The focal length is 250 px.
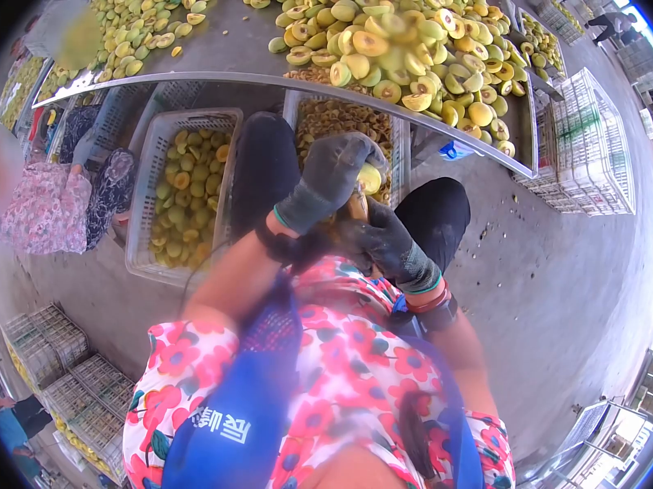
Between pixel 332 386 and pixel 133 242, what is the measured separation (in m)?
0.82

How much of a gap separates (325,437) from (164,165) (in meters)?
0.99

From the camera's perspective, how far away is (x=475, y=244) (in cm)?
93.7

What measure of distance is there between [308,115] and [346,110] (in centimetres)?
13.3

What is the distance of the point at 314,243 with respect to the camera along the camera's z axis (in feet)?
1.06

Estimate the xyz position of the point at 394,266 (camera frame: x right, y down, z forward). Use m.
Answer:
(0.080, 0.025, 0.285)

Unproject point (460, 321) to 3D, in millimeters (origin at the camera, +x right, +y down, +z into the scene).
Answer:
(194, 111, 315)

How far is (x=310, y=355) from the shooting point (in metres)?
0.22

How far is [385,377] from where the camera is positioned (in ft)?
0.81

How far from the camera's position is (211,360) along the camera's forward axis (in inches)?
7.92

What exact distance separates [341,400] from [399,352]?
100mm

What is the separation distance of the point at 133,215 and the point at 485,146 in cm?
105.5

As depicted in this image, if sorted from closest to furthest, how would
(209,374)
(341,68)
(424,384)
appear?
(209,374) → (424,384) → (341,68)

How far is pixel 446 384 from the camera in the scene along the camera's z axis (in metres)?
0.23

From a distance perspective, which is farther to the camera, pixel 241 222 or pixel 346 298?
pixel 241 222

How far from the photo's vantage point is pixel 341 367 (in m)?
0.25

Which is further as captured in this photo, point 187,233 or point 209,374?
point 187,233

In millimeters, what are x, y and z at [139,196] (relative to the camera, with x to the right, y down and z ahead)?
(-644, -169, 675)

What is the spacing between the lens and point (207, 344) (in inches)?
8.57

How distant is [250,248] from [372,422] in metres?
0.24

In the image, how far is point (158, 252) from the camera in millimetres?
800

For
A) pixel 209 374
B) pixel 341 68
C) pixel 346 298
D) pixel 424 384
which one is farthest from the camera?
pixel 341 68

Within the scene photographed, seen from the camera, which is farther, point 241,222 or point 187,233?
point 187,233
